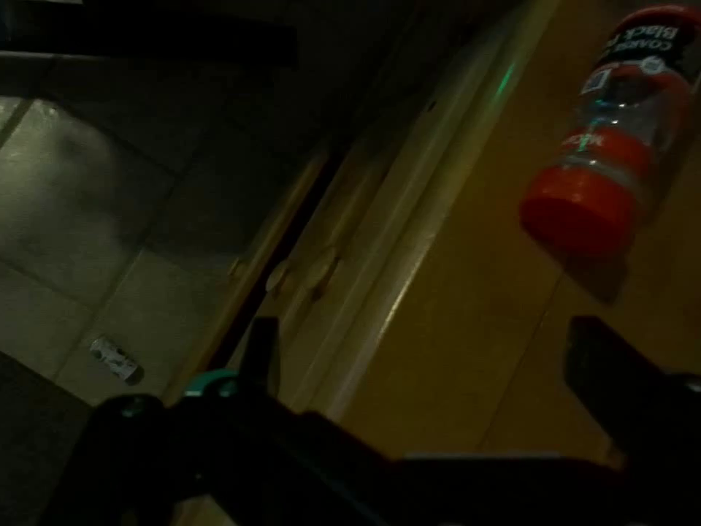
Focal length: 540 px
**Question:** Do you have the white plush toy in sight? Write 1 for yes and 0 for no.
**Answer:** 0

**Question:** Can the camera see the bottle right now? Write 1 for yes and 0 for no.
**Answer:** 1

